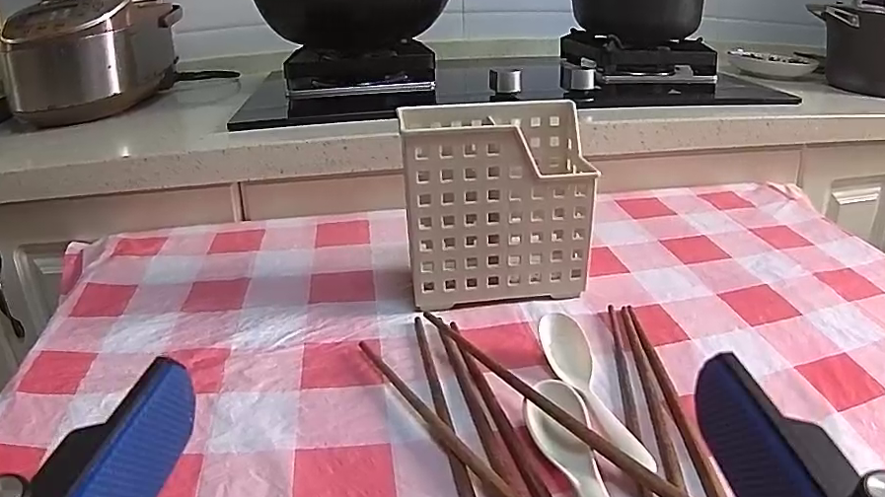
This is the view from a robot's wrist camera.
object width the cream perforated utensil basket (metres) ... 0.143
the cream perforated utensil basket at <499, 204> / the wok at <340, 17> distance (metres) ... 0.458
the wok depth estimate (metres) ... 0.791
